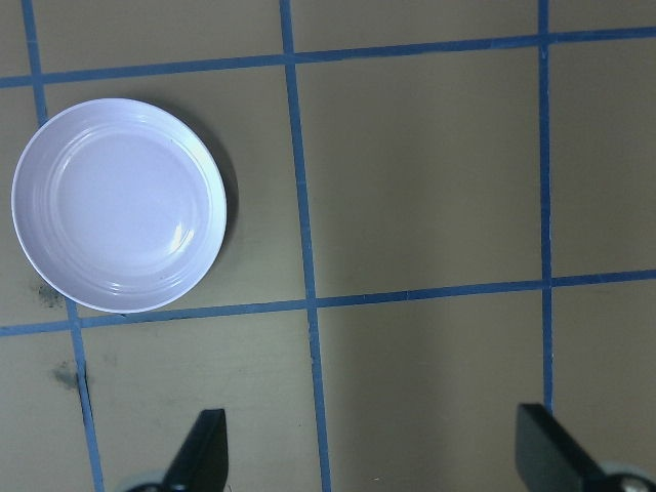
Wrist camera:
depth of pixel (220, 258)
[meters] 0.48 m
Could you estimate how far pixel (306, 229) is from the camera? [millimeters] 474 mm
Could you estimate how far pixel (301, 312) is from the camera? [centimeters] 48 cm
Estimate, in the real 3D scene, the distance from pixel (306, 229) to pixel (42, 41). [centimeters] 31 cm
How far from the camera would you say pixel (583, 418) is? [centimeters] 51 cm
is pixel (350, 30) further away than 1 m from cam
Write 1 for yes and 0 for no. 0
